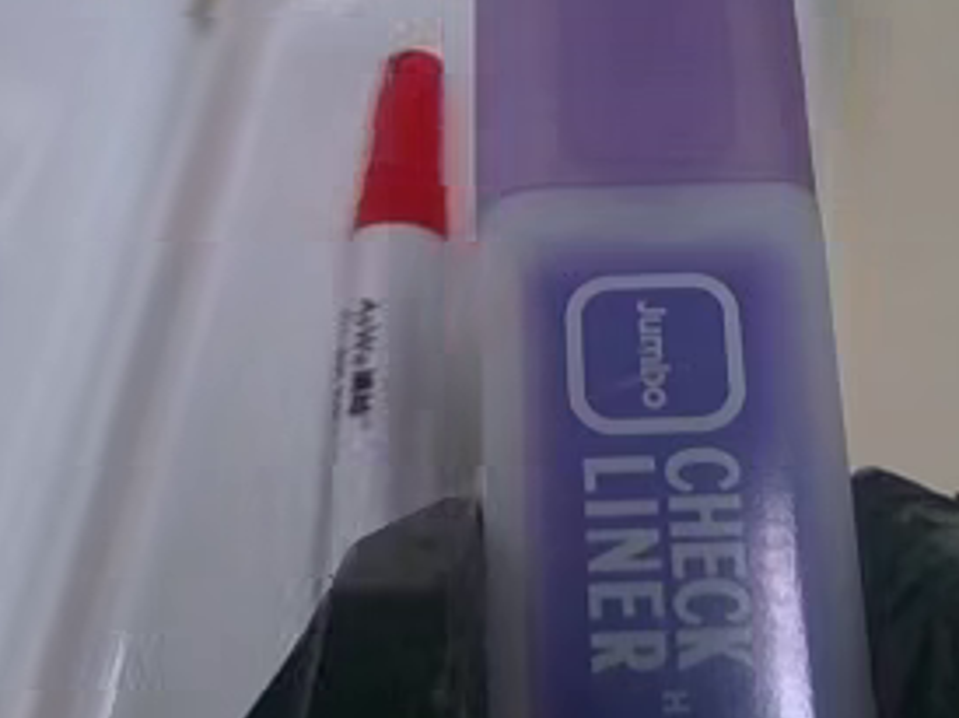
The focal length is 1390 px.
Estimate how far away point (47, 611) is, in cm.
17.1
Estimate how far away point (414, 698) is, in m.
0.071
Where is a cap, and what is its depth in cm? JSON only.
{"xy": [638, 22], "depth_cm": 9.9}
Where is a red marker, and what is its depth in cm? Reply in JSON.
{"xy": [397, 295], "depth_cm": 18.2}
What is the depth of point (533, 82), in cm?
9.8
